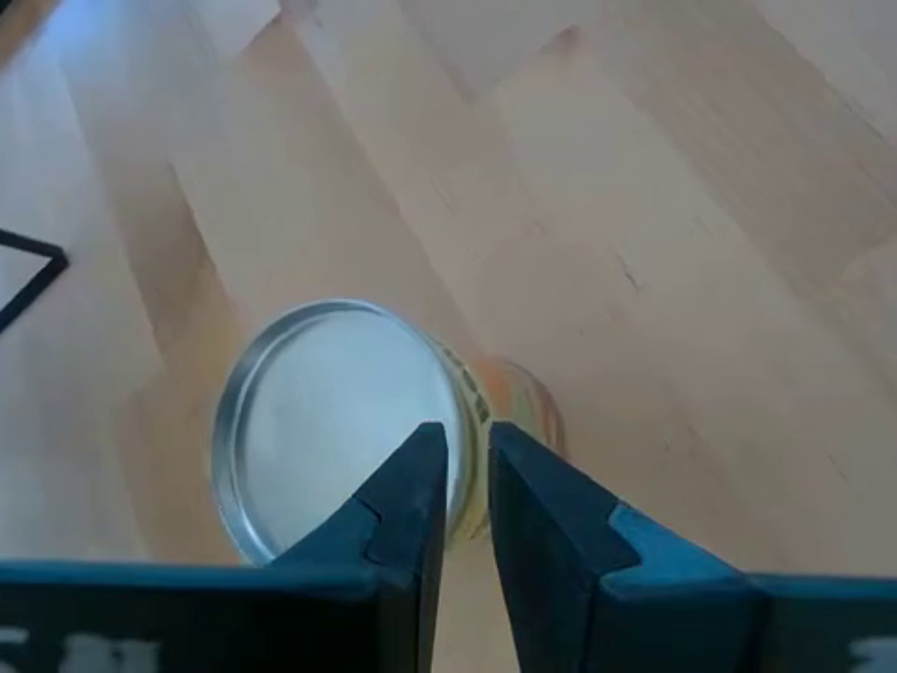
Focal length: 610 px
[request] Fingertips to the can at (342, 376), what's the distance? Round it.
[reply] Around 4 cm
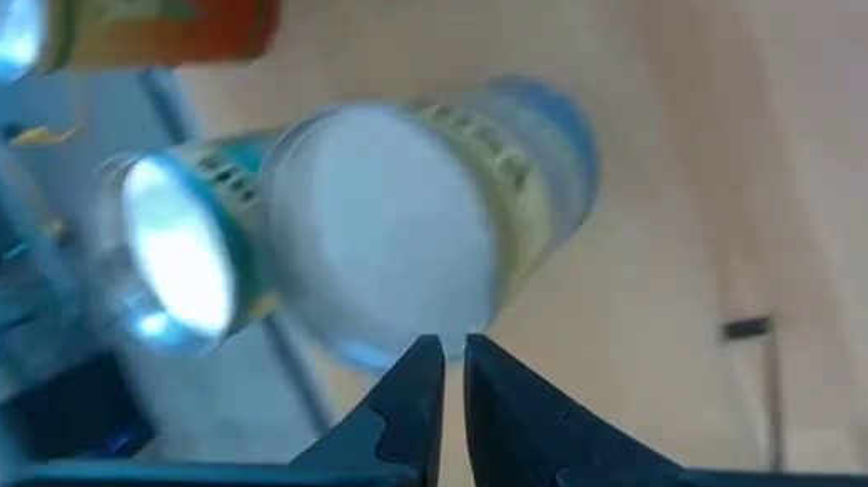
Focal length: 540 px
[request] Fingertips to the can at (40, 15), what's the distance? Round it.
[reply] Around 16 cm
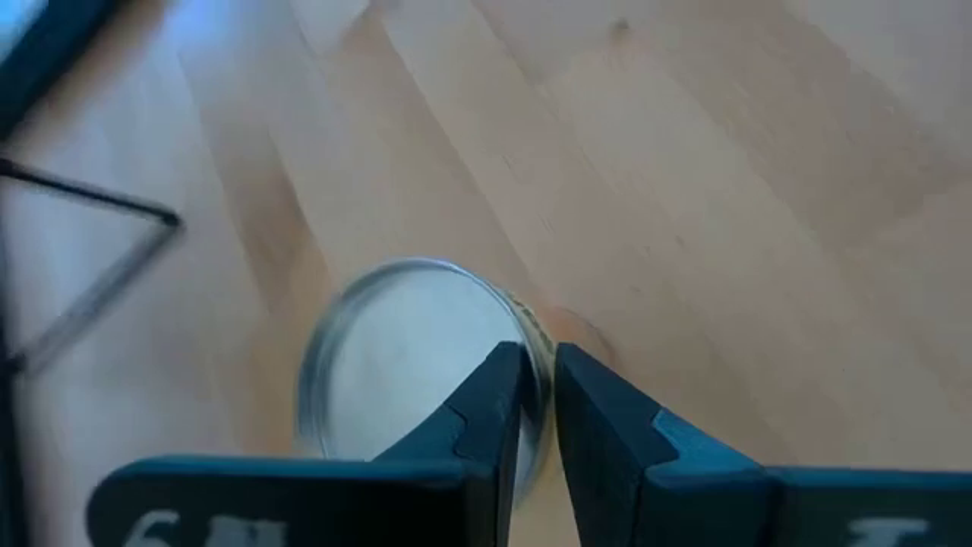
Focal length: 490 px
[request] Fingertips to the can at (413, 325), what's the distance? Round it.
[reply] Around 3 cm
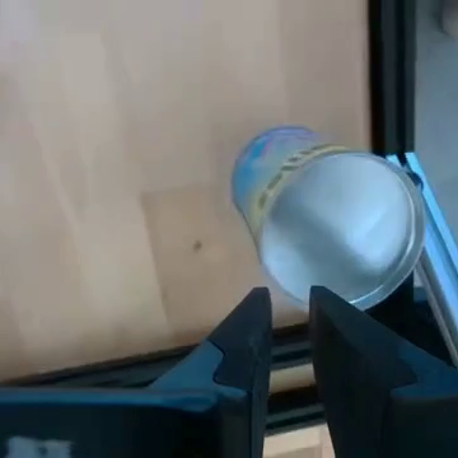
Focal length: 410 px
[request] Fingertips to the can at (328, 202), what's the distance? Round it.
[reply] Around 7 cm
